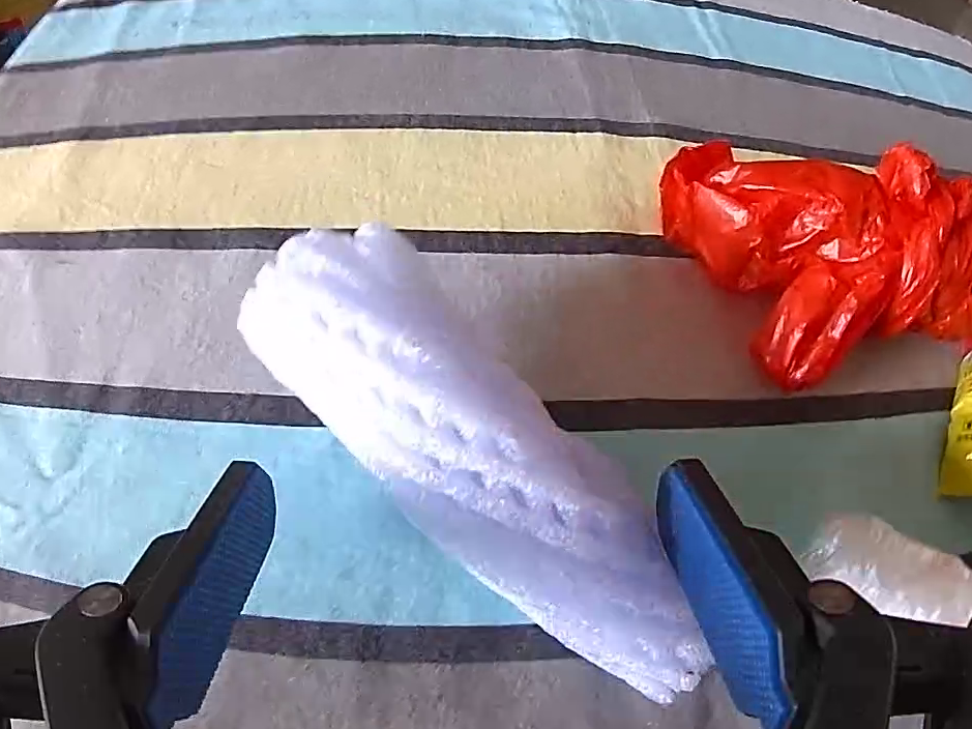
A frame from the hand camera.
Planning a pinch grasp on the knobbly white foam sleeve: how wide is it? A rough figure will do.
33 mm.
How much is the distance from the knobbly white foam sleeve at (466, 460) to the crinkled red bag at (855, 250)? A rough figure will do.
108 mm.
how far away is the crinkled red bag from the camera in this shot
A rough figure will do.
137 mm.
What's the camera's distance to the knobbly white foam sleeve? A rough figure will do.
110 mm.
